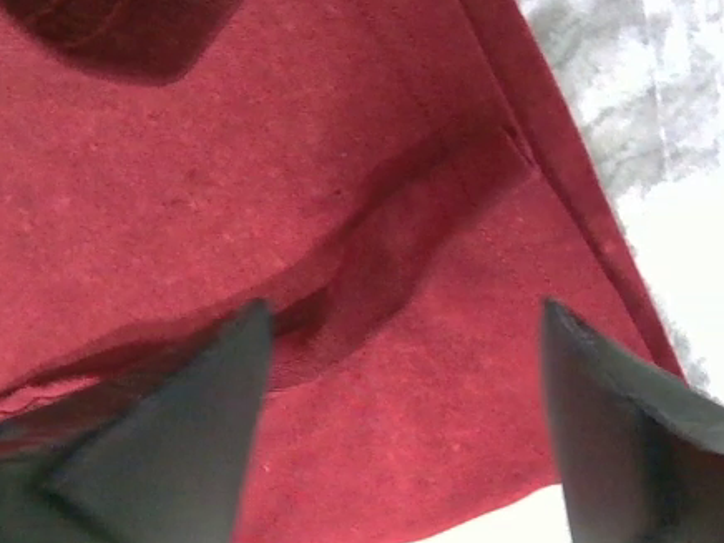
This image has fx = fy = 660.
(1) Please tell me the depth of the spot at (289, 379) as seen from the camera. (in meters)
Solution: Depth: 0.205 meters.
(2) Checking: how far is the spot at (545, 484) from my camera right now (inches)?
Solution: I'd say 8.7 inches.
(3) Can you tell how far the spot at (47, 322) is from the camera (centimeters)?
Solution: 20.3 centimeters, roughly.
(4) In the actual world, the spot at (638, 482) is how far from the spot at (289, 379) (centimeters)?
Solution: My estimate is 13.9 centimeters.
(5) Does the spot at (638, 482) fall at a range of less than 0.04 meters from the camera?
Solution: no
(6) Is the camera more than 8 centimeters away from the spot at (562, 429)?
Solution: yes
